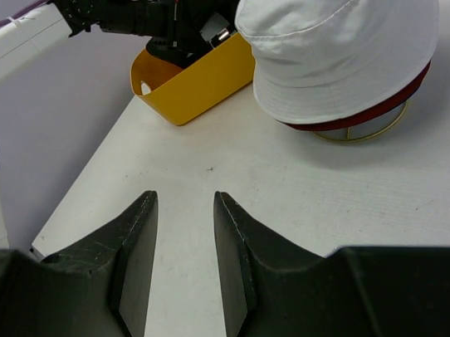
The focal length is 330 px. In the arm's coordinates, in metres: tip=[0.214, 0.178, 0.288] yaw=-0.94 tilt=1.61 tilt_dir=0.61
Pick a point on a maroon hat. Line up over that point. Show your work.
Maroon hat: at (374, 111)
Where the gripper would land: (348, 333)
Gap right in the image ≈ 0.113 m
Gap up in the image ≈ 0.196 m
Image right, in the arm's axes = (cos(yaw), sin(yaw)) = (cos(-0.94), sin(-0.94)) = (0.590, -0.808)
Image up, in the arm's axes = (-sin(yaw), cos(yaw)) = (0.808, 0.590)
Move = gap right * image right + gap up * image up = 0.113 * (0.590, -0.808) + 0.196 * (0.808, 0.590) = (0.225, 0.024) m
Goal = tip + move = (0.214, 0.178) + (0.225, 0.024) = (0.439, 0.202) m
Distance to move = sqrt(0.225^2 + 0.024^2) = 0.226 m
Lined up before moving (within 0.02 m)? 0.226 >= 0.02, so no
